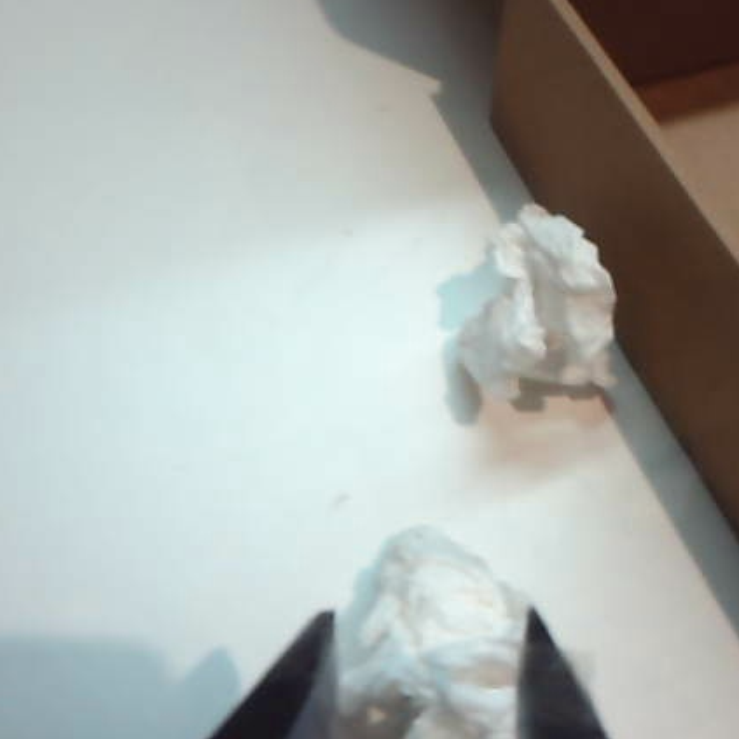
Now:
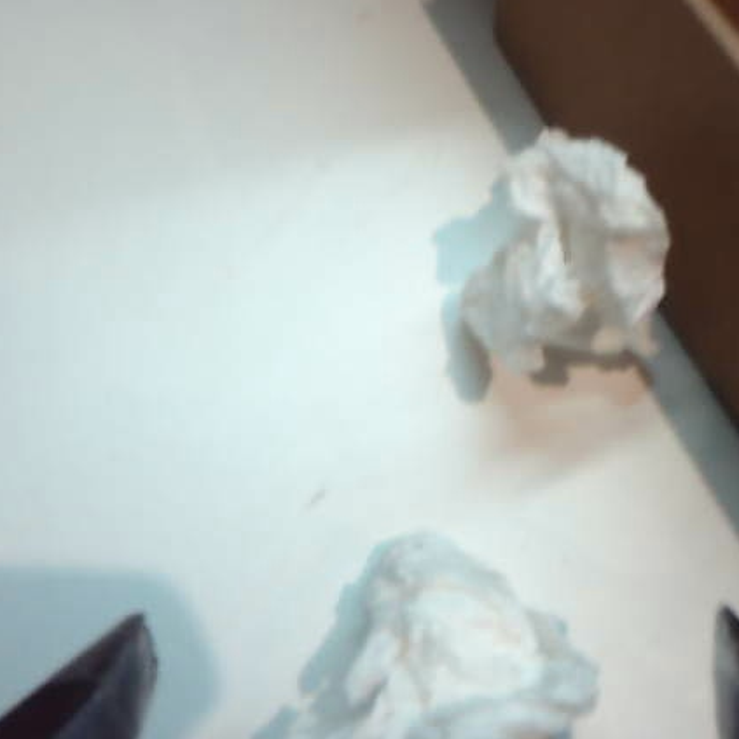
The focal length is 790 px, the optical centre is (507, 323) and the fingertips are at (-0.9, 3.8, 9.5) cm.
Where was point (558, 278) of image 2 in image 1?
[528, 325]
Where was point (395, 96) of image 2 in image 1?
[407, 175]
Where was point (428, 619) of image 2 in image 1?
[423, 585]
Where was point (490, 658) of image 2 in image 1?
[469, 616]
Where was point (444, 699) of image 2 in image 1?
[432, 643]
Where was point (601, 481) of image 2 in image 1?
[568, 488]
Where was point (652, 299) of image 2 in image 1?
[603, 341]
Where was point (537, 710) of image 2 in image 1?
[498, 646]
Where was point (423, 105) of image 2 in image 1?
[430, 182]
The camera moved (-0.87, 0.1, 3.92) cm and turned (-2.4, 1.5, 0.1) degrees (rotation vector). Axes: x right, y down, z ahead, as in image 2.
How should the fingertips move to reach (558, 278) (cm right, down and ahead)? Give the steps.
Same point in image 1: (528, 325)
Lens distortion: small
With the camera's turn undone = (528, 325) rotated by (2.4, -1.5, -0.1) degrees = (507, 292)
Parallax in x = 507 − 558 = -51 px
Pixels from centre = 507 − 507 = 0 px
Depth = (focal length × move right − pixels from centre × move ahead) / parallax = (790 × (-0.87) − 0 × 3.92) / (-51) = (-687.3 − 0) / (-51) = -687.3 / (-51) = 13.5 cm
Right of the camera = (x − centre x) × depth / focal length = (558 − 507) × 13.5 / 790 = 0.9 cm
Down from the camera = (y − centre y) × depth / focal length = (278 − 323) × 13.5 / 790 = -0.8 cm
From the fingertips = (right, down, depth) − fingertips = (0.9, -0.8, 13.5) − (-0.9, 3.8, 9.5) = (1.8, -4.6, 4.0) cm
Would closing now pinch that exact spot? no
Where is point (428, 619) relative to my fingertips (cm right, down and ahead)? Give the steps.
Same point in image 1: (423, 585)
Lens distortion: small
With the camera's turn undone = (423, 585) rotated by (2.4, -1.5, -0.1) degrees = (404, 550)
Parallax in y = 550 − 619 = -69 px
Pixels from centre = 550 − 323 = 227 px
Depth = (focal length × move down − pixels from centre × move ahead) / parallax = (790 × 0.1 − 227 × 3.92) / (-69) = (79 − 889.84) / (-69) = -810.84 / (-69) = 11.8 cm
Right of the camera = (x − centre x) × depth / focal length = (428 − 507) × 11.8 / 790 = -1.2 cm
Down from the camera = (y − centre y) × depth / focal length = (619 − 323) × 11.8 / 790 = 4.4 cm
From the fingertips = (right, down, depth) − fingertips = (-1.2, 4.4, 11.8) − (-0.9, 3.8, 9.5) = (-0.3, 0.6, 2.3) cm
Would closing now pinch that exact spot? no
